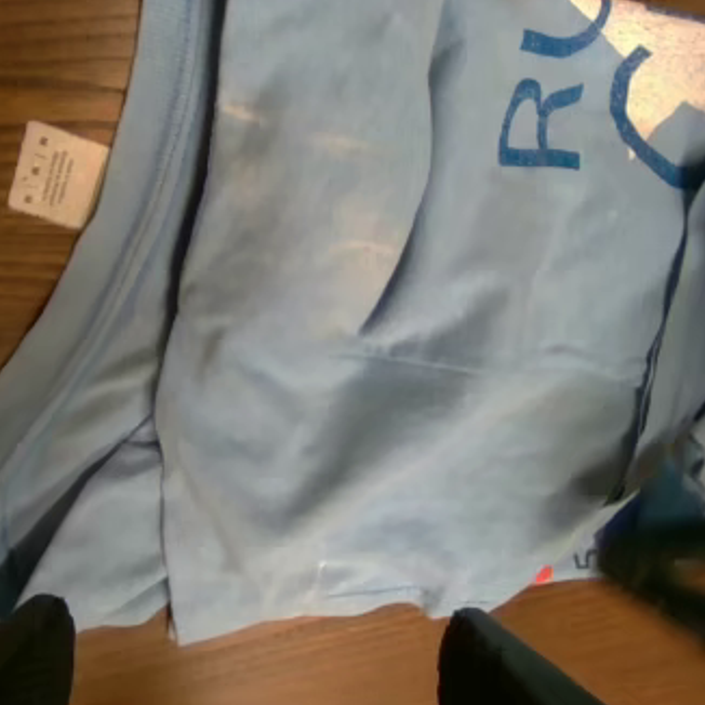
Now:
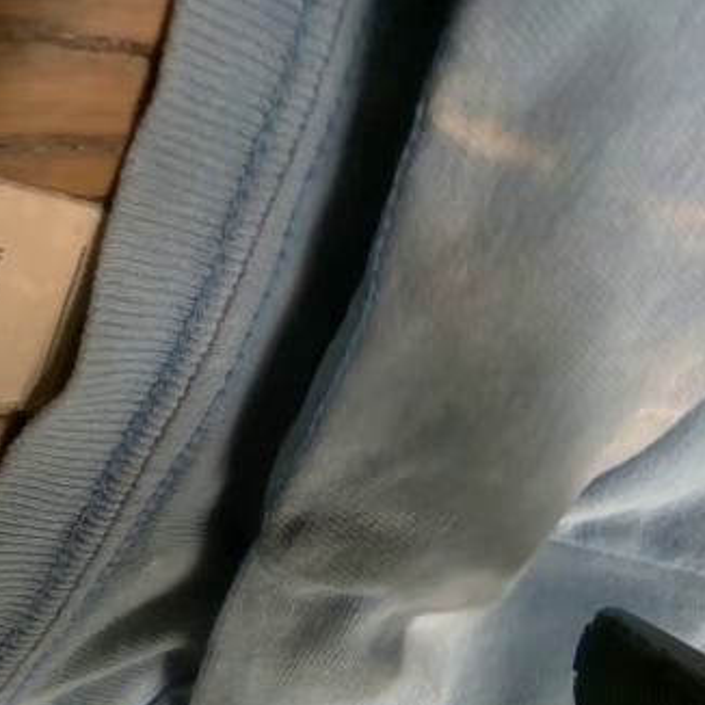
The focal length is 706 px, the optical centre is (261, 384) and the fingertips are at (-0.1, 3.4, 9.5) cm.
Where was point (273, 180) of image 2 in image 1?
[174, 137]
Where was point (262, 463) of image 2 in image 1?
[180, 265]
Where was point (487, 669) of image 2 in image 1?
[337, 427]
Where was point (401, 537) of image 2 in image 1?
[235, 293]
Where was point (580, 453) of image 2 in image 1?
[303, 250]
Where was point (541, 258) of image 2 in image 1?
[268, 159]
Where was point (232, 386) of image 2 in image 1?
[166, 227]
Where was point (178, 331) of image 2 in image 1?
[141, 199]
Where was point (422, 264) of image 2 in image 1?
[224, 162]
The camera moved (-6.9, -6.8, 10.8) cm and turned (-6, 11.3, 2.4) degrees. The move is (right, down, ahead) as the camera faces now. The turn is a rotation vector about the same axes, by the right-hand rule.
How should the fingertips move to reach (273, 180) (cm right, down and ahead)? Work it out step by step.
In image 1: (174, 137)
Lens distortion: small
Without the rotation = (174, 137) rotated by (6, -11.3, -2.4) degrees = (6, 43)
Parallax in x = 6 − 273 = -267 px
Pixels from centre = 6 − 261 = -255 px
Depth = (focal length × move right − pixels from centre × move ahead) / parallax = (706 × (-6.9) − (-255) × 10.8) / (-267) = (-4871.4 − (-2754)) / (-267) = -2117.4 / (-267) = 7.9 cm
Right of the camera = (x − centre x) × depth / focal length = (273 − 261) × 7.9 / 706 = 0.1 cm
Down from the camera = (y − centre y) × depth / focal length = (180 − 384) × 7.9 / 706 = -2.3 cm
Offset = (right, down, depth) − fingertips = (0.1, -2.3, 7.9) − (-0.1, 3.4, 9.5) = (0.2, -5.7, -1.6) cm
Between the fingers? no
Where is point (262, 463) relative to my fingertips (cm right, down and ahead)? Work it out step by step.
In image 1: (180, 265)
Lens distortion: small
Without the rotation = (180, 265) rotated by (6, -11.3, -2.4) degrees = (23, 187)
Parallax in y = 187 − 463 = -276 px
Pixels from centre = 187 − 384 = -197 px
Depth = (focal length × move down − pixels from centre × move ahead) / parallax = (706 × (-6.8) − (-197) × 10.8) / (-276) = (-4800.8 − (-2127.6)) / (-276) = -2673.2 / (-276) = 9.7 cm
Right of the camera = (x − centre x) × depth / focal length = (262 − 261) × 9.7 / 706 = 0.0 cm
Down from the camera = (y − centre y) × depth / focal length = (463 − 384) × 9.7 / 706 = 1.1 cm
Offset = (right, down, depth) − fingertips = (0.0, 1.1, 9.7) − (-0.1, 3.4, 9.5) = (0.1, -2.3, 0.2) cm
Between the fingers? no
